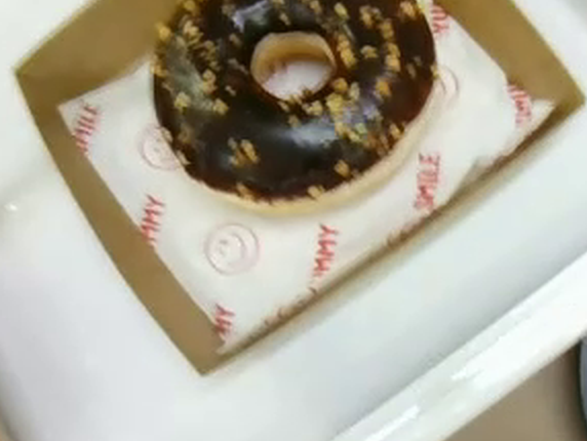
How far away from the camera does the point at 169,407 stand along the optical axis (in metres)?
0.243

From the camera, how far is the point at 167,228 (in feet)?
0.825

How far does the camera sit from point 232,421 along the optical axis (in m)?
0.238

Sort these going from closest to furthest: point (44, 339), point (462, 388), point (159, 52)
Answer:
1. point (462, 388)
2. point (159, 52)
3. point (44, 339)

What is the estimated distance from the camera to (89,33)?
0.834 feet

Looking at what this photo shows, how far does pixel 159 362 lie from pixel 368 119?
0.108m

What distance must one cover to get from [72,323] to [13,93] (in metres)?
0.098

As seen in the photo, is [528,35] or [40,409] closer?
[528,35]

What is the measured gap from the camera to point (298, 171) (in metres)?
0.216

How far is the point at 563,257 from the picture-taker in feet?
0.747

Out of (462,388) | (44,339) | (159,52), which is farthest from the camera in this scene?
(44,339)

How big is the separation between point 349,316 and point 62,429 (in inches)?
4.33

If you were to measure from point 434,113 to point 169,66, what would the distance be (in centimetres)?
8.7

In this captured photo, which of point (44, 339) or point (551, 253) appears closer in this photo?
point (551, 253)

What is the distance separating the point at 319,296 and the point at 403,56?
0.252 feet

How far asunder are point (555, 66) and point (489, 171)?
0.039 metres

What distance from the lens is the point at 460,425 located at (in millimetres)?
208

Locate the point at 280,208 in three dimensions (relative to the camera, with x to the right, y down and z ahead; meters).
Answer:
(-0.004, -0.004, 0.229)

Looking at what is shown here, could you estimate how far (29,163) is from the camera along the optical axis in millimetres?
274

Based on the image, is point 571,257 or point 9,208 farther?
point 9,208

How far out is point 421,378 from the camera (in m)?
0.216

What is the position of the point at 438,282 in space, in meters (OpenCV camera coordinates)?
(0.046, 0.019, 0.235)

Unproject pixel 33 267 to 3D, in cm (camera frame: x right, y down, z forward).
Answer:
(-9.6, 1.6, 26.5)
